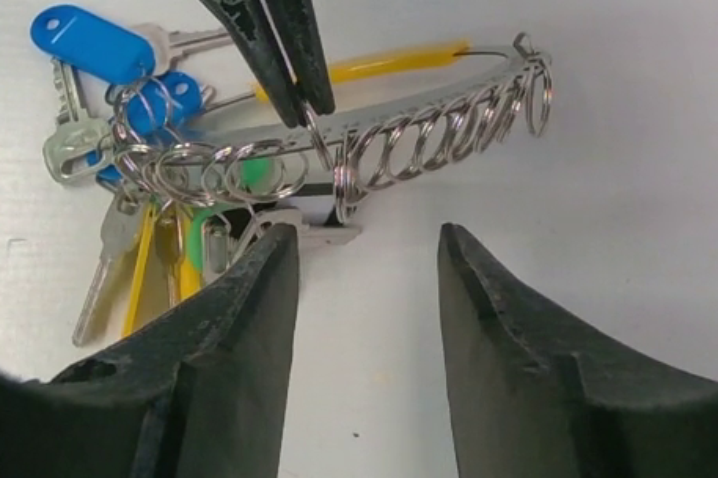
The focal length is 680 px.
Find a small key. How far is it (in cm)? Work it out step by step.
Location: (121, 222)
Edge pixels: (75, 345), (130, 198)
Size in pixels = √((130 - 75)² + (345 - 198)²) = 157 px
Physical size ≈ 5.0 cm
Depth = focal length × physical size / size in pixels = 680 × 5.0 / 157 = 21.7 cm
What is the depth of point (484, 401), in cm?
9.1
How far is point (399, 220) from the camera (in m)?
0.25
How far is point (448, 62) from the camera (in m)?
0.28
